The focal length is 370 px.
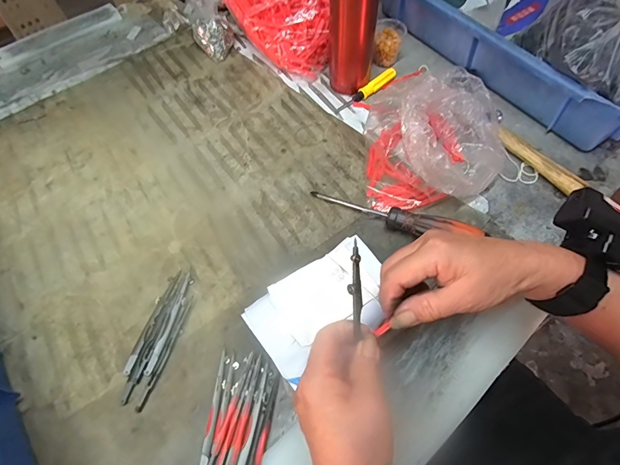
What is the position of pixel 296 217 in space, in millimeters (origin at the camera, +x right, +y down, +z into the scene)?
(-15, -18, 436)

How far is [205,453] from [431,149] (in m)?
0.350

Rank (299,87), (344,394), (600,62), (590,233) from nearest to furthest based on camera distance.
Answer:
(344,394) → (590,233) → (600,62) → (299,87)

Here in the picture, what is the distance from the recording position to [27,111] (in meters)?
0.546

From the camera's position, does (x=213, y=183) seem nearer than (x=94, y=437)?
No

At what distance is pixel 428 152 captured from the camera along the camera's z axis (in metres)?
0.380

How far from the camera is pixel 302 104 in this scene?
53.1 centimetres

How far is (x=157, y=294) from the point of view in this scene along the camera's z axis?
1.309 feet

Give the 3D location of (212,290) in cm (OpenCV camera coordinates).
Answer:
(-10.2, 6.0, 39.7)

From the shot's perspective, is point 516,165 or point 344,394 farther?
point 516,165

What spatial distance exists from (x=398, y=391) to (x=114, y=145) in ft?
1.514

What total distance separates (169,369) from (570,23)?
563 mm

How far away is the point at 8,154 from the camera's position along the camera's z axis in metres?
0.508

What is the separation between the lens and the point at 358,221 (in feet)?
1.400

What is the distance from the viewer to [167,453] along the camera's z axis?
32.3 centimetres

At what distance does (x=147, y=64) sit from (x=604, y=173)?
25.84 inches

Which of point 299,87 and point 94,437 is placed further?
point 299,87

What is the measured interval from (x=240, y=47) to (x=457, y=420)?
58.9 cm

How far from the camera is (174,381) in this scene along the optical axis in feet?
1.157

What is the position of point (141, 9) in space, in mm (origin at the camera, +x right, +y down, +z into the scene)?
(-291, -388, 666)

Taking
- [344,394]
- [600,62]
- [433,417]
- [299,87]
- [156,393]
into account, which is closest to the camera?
[344,394]

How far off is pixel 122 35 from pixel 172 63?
11.7 centimetres

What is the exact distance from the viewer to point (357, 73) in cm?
51.8
